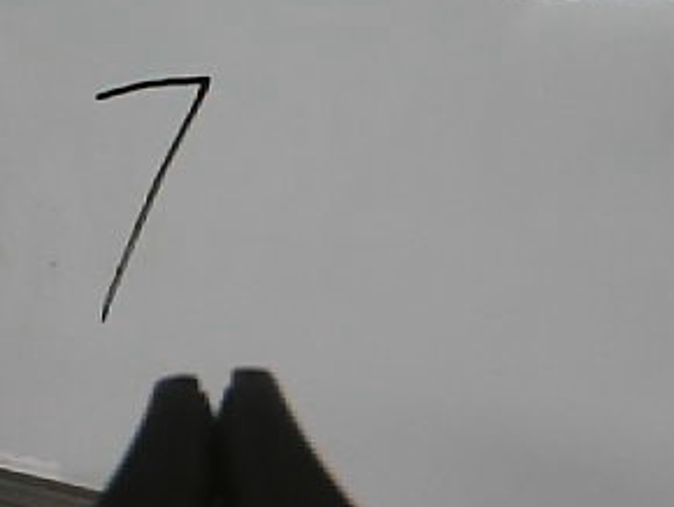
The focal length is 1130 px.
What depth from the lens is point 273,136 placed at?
375 millimetres

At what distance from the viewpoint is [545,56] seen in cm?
35.5

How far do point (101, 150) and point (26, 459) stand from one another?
10.7 cm

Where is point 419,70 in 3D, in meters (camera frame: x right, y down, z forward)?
(0.026, -0.058, 0.366)

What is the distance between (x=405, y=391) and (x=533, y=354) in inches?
1.50

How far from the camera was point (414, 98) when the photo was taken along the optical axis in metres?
0.364

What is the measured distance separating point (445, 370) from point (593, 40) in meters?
0.110

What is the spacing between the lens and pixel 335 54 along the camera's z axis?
1.234 feet

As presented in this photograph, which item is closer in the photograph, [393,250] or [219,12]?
[393,250]

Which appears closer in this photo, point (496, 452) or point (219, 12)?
point (496, 452)

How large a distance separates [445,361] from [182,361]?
3.31 inches

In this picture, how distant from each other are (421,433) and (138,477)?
253 millimetres

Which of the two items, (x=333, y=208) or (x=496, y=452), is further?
(x=333, y=208)

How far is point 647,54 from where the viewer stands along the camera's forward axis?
1.137 feet

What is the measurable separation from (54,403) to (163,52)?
127mm

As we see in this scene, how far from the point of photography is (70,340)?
14.91 inches

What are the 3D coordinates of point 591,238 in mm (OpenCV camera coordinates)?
(72, -5, 338)

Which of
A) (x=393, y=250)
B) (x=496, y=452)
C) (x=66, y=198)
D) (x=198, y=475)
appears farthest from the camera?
(x=66, y=198)

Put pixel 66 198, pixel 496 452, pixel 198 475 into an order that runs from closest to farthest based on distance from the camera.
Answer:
pixel 198 475 → pixel 496 452 → pixel 66 198

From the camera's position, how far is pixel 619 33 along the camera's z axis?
0.351m

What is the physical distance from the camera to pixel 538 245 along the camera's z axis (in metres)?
0.342

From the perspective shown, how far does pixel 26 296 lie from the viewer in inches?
15.27

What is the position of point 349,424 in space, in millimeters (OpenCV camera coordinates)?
(3, 50, 345)
